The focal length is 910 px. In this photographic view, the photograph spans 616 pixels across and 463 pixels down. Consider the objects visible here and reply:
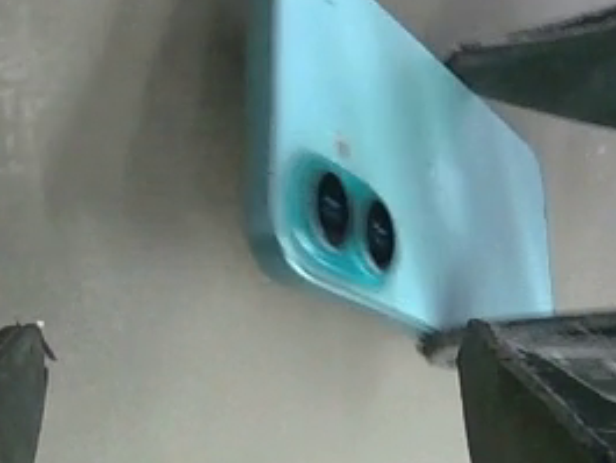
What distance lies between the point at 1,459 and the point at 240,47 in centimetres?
11.0

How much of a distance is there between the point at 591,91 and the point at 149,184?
119 mm

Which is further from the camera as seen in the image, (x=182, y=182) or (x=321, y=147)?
(x=182, y=182)

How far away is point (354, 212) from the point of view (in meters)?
0.170

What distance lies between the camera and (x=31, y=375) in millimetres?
138

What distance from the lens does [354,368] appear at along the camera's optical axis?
249 mm

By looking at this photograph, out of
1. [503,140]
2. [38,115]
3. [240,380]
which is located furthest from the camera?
[503,140]

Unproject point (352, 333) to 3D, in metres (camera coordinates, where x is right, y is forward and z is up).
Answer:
(0.011, 0.246, -0.027)

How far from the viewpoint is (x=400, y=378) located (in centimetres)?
26.5

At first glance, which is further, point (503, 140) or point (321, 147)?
point (503, 140)

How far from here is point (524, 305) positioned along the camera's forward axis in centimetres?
25.6

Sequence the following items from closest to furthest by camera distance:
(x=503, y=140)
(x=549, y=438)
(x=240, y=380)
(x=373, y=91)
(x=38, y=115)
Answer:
(x=549, y=438)
(x=38, y=115)
(x=373, y=91)
(x=240, y=380)
(x=503, y=140)

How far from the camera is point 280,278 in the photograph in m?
0.158

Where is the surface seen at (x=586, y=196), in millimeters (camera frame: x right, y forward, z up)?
(97, 326, 12)

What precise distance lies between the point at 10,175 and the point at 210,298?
0.059 metres

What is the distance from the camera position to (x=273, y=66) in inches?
6.33

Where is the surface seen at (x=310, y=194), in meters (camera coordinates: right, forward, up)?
(0.000, 0.160, 0.006)

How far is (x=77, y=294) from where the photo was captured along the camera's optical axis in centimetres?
18.0

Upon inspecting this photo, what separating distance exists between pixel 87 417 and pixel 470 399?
0.085 m

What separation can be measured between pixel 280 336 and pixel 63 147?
0.257 feet

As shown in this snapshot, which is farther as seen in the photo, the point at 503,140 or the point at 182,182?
the point at 503,140

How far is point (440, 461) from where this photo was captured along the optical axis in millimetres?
287

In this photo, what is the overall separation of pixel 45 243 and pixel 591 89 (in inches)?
5.67
